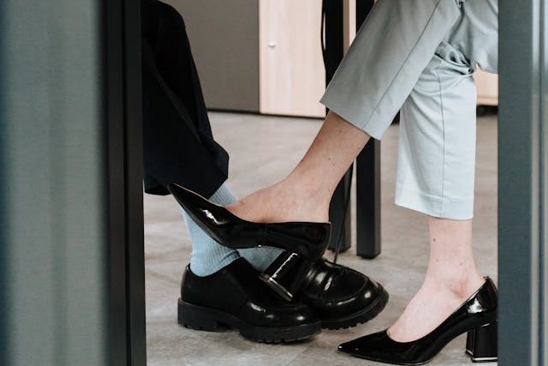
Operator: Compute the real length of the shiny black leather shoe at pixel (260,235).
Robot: 0.24 m
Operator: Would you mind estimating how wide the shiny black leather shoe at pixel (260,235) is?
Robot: 0.08 m
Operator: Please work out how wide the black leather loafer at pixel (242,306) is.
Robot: 0.10 m
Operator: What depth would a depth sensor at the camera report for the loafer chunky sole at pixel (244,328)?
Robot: 2.32 m
